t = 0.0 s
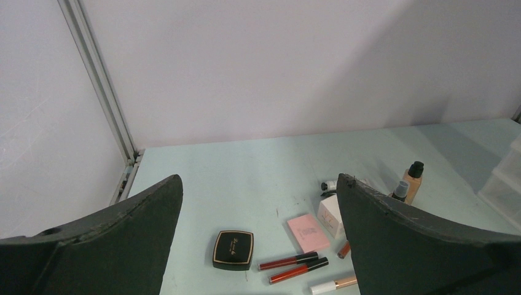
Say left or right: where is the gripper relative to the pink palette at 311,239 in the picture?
Left

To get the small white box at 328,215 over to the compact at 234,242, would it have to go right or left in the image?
Left

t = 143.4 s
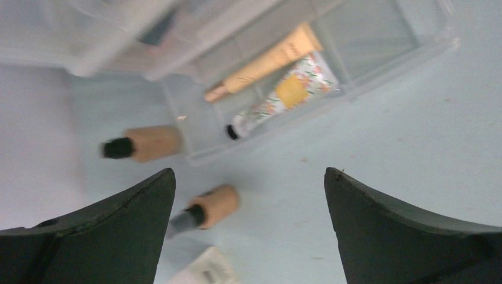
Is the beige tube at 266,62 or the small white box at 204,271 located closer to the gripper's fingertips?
The beige tube

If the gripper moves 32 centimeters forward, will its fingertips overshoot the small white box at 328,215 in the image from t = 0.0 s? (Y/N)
Y

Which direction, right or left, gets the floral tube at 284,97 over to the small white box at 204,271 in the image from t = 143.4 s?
Left

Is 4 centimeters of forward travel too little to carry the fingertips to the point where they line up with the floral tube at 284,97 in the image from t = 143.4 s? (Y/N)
Y

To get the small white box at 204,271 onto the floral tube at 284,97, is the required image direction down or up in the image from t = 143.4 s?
Up

